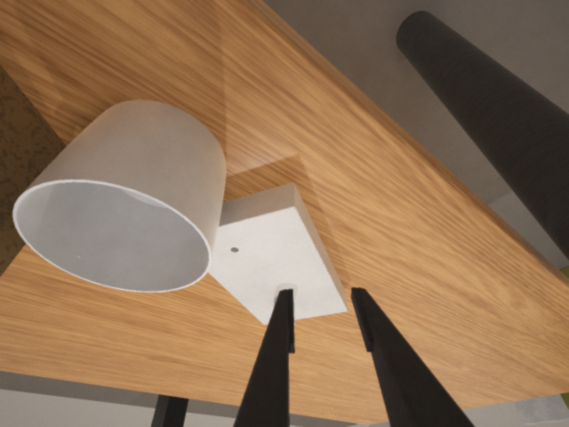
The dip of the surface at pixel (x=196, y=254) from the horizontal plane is 89°.
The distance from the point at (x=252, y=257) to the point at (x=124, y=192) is 10.9 centimeters.
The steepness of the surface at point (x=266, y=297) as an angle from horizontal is 0°.
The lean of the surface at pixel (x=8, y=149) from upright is 0°.
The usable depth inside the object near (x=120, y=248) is 7.0 centimeters.
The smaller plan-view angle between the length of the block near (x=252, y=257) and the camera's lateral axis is 69°.
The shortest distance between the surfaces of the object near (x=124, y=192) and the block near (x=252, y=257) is 0.5 centimeters.
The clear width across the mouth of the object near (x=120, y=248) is 8.9 centimeters.
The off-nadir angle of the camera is 47°.
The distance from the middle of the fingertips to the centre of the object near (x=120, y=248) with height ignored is 10.1 centimeters.
